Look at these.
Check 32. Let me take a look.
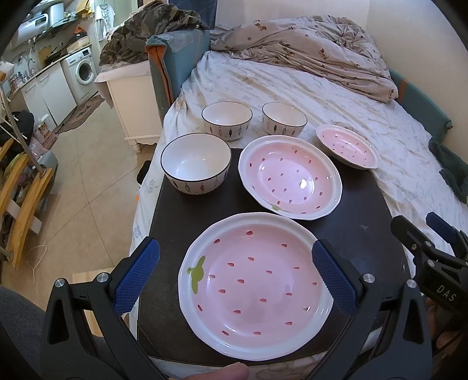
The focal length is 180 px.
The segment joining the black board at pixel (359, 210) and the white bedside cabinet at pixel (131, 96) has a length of 96 cm.
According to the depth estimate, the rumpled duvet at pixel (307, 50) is 76 cm from the camera.
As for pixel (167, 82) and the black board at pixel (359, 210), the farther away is pixel (167, 82).
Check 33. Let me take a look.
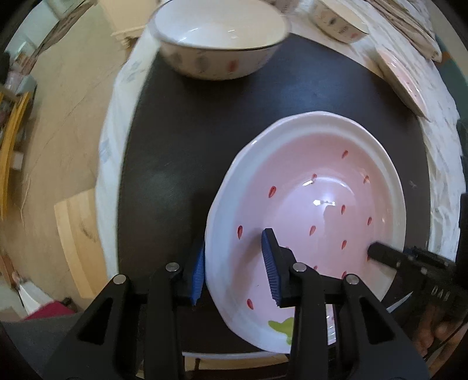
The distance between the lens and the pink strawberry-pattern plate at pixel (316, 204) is 14 cm.
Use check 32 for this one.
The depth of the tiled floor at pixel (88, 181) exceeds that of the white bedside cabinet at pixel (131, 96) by 19 cm.
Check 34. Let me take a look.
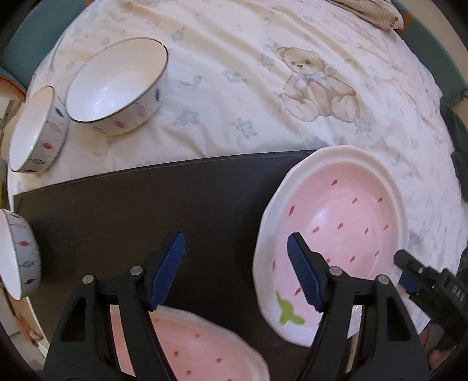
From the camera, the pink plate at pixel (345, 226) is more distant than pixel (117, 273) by 3 cm.
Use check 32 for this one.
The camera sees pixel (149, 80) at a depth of 61 cm.
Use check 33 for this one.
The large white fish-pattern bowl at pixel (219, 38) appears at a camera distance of 13 cm.
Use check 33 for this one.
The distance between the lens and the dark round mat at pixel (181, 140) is 14 cm.
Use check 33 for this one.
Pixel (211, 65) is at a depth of 11 cm.
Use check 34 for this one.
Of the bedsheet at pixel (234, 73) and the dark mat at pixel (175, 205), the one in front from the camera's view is the dark mat.
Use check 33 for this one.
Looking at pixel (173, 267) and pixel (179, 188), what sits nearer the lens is pixel (173, 267).
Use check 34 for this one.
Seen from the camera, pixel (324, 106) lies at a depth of 18 cm.
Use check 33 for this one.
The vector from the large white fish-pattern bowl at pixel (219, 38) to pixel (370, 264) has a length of 27 cm.
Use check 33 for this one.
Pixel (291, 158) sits 12 cm from the camera.
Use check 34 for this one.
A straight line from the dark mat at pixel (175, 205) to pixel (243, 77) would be 16 cm long.
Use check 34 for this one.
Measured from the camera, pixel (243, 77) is 18 cm away.
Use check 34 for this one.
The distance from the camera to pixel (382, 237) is 15 cm.
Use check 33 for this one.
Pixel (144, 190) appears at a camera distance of 13 cm.
